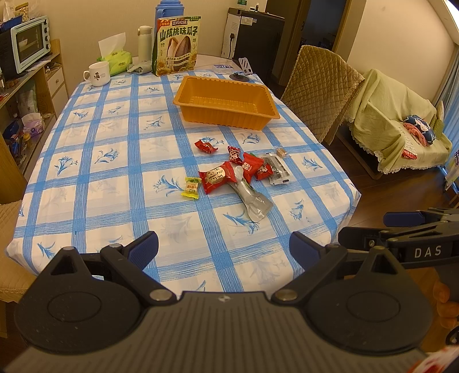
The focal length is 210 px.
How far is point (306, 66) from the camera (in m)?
1.014
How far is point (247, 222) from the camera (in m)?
0.377
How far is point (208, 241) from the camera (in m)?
0.341
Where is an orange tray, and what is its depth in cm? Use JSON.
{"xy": [227, 109], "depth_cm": 50.7}
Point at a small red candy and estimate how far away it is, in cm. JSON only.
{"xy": [206, 147], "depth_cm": 47.1}
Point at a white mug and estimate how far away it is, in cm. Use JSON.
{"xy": [99, 70], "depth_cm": 62.1}
